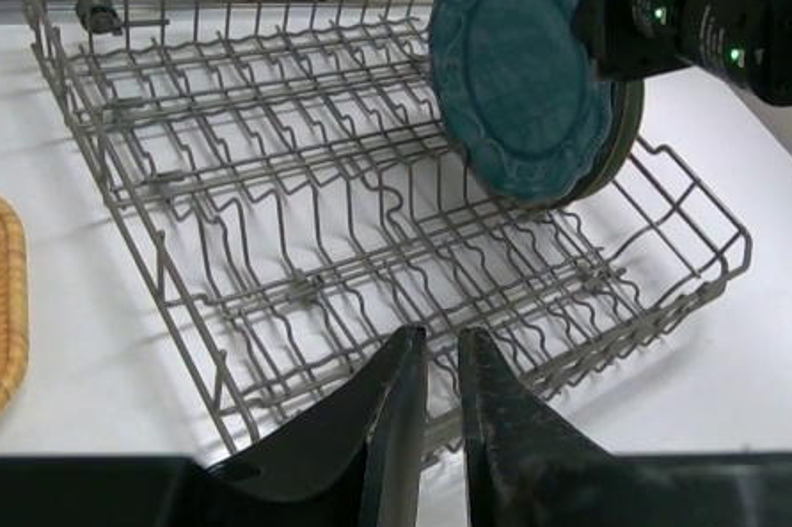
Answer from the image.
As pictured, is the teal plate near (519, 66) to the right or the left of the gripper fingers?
right
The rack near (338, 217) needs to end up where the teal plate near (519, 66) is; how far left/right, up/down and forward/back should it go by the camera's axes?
right 14.3 cm, up 11.6 cm, back 1.8 cm
